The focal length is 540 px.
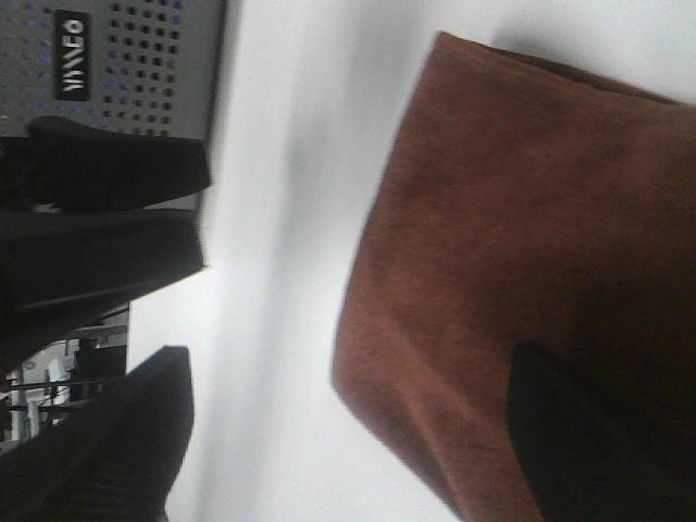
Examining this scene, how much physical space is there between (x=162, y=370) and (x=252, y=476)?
10.34 inches

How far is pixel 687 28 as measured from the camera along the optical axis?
12.3cm

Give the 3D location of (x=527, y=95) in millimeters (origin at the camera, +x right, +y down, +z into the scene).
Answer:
(48, -39, 146)

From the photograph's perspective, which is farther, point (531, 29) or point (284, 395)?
point (284, 395)

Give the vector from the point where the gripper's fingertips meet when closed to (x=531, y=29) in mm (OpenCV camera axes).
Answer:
(52, -92, 37)

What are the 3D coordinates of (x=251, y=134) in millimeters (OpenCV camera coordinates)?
(-57, -64, 322)

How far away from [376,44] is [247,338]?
7.67 inches

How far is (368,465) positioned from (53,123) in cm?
20.8

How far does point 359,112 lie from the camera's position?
0.753 ft

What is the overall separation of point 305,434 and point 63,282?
0.143 metres

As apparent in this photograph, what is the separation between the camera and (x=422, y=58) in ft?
0.648

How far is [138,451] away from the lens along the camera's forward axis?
0.305ft

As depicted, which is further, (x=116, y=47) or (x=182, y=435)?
(x=116, y=47)

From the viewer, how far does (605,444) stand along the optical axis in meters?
0.082

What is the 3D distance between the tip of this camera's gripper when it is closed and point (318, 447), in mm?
163

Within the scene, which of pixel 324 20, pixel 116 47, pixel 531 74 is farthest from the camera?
pixel 116 47

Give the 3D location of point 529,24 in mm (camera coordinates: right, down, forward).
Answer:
(52, -63, 158)

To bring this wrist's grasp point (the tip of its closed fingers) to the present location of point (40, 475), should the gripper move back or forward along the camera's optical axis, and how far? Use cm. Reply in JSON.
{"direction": "back", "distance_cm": 5.0}

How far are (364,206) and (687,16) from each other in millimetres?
131

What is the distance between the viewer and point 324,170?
9.99 inches

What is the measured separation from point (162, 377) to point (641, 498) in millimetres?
79

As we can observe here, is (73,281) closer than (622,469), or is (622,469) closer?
(622,469)

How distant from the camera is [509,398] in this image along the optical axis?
121mm

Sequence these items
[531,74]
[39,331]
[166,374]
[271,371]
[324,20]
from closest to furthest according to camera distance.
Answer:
[166,374]
[531,74]
[39,331]
[324,20]
[271,371]

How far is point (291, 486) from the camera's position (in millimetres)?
291

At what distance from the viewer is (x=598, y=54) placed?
141 mm

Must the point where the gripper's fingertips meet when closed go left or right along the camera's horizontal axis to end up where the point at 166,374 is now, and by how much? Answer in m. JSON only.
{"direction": "left", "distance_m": 0.035}
